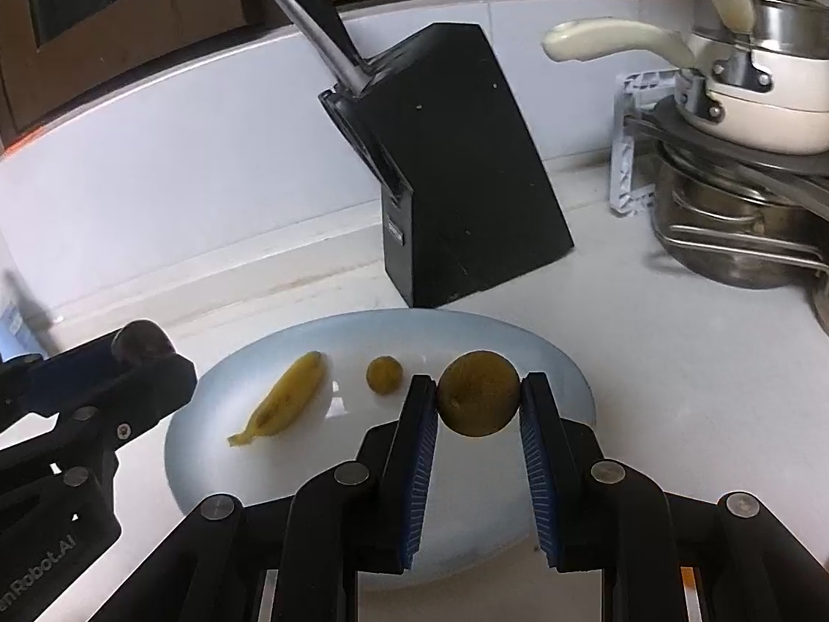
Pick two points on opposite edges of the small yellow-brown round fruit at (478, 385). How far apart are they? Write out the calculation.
True span ≈ 2.3 cm
Opposite edges: (478, 350), (478, 436)
Span in pixels = 436 − 350 = 86 px
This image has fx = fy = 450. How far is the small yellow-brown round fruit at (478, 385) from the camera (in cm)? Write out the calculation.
Distance = focal length × true span ÷ span in pixels = 450 × 2.3 ÷ 86 = 12.0 cm
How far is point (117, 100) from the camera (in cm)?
29.2
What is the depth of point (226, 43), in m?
0.33
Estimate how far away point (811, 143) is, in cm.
29.1
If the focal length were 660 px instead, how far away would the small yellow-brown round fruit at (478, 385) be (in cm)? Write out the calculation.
Distance = focal length × true span ÷ span in pixels = 660 × 2.3 ÷ 86 = 17.7 cm
